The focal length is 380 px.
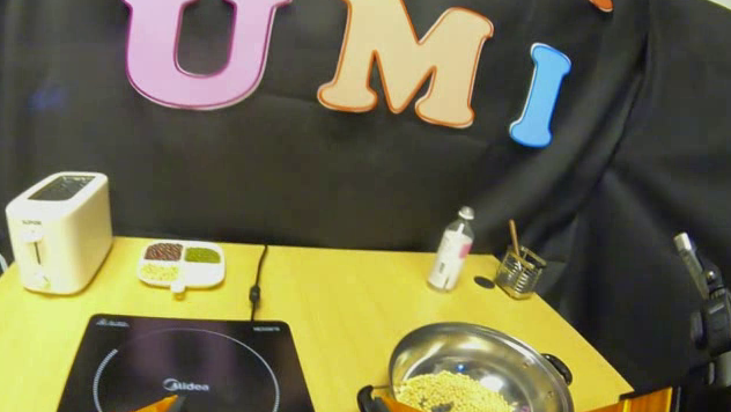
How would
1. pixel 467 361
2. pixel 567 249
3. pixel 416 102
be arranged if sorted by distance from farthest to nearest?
pixel 567 249, pixel 416 102, pixel 467 361

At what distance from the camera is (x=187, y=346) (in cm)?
35.9

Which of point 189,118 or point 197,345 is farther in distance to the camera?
point 189,118

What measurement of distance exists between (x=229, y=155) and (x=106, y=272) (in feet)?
1.10

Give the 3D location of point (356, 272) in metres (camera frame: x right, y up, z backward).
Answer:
(-0.015, -0.149, -0.725)

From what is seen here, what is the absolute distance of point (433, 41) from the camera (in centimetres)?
66.2

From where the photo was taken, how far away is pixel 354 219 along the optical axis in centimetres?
78.2

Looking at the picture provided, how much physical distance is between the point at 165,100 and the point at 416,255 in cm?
65.8

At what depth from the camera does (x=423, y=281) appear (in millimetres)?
745

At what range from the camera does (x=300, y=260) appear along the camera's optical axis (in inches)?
28.26

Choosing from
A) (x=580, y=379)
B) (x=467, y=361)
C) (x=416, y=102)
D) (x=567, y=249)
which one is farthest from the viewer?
(x=567, y=249)

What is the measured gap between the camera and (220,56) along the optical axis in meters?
0.58

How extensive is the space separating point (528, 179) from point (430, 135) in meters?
0.30

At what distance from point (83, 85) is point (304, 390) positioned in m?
0.70

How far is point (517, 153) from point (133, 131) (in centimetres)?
81.8

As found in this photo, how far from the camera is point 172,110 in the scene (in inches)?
23.37

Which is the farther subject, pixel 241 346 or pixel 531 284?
pixel 531 284

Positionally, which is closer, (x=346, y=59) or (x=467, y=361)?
(x=467, y=361)

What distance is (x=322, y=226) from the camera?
76.9 cm

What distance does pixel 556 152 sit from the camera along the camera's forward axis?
2.754ft

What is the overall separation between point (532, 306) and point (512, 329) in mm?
140

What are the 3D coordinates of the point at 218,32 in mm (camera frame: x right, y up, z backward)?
(-241, 363, -561)

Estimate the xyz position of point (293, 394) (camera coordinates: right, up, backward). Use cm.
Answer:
(-6.8, -22.3, -33.5)
